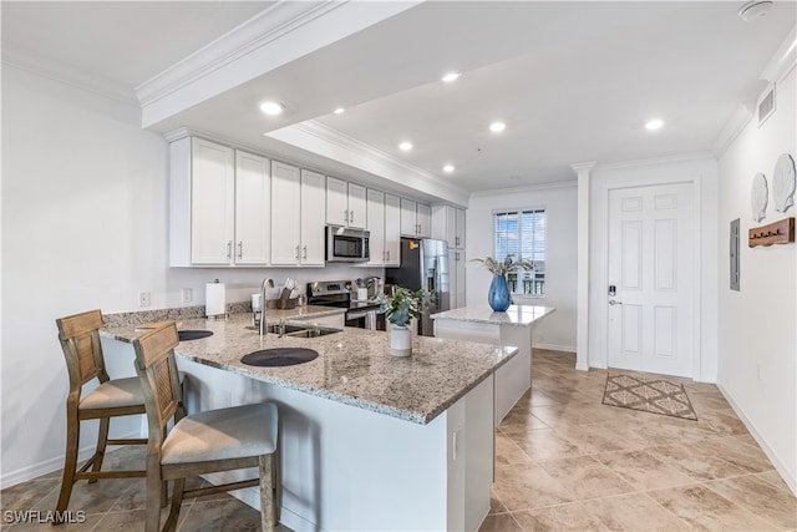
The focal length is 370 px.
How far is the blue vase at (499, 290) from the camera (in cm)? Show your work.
Opposite edges: (495, 274), (502, 312)
True span ≈ 37.4 cm
Span in pixels = sqrt((502 - 495)^2 + (312 - 274)^2) = 39 px
Depth = focal length * true span / span in pixels = 370 * 37.4 / 39 = 354.8 cm
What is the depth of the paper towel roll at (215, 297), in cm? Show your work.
Opposite edges: (215, 280), (215, 317)
True span ≈ 30.9 cm
Span in pixels = 317 - 280 = 37 px
Depth = focal length * true span / span in pixels = 370 * 30.9 / 37 = 309.0 cm
